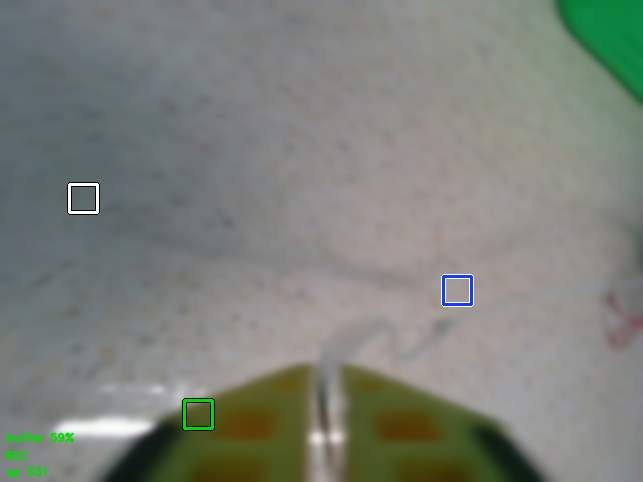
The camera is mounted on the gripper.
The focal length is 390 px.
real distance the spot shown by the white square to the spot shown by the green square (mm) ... 112
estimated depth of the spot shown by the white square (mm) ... 144
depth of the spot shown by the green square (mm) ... 67
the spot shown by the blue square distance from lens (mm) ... 226
